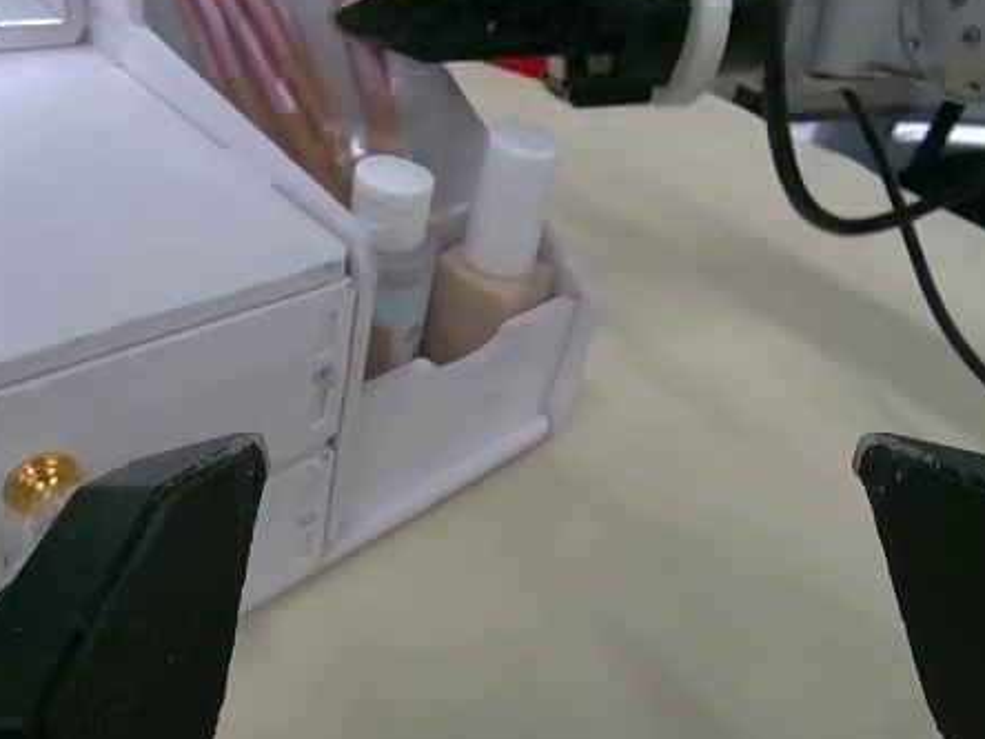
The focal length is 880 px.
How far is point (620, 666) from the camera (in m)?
0.265
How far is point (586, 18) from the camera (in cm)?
27.3
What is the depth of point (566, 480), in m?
0.328
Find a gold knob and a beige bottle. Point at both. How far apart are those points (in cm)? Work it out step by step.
Gold knob: pixel (47, 476), depth ≈ 16.8 cm
Beige bottle: pixel (491, 276), depth ≈ 28.8 cm
Offset in the image plane ≈ 10.2 cm
Depth offset = 28.8 - 16.8 = 12.0 cm
Straight-line distance = sqrt(offset in the image plane^2 + depth offset^2) = sqrt(10.2^2 + 12.0^2) = 15.7 cm
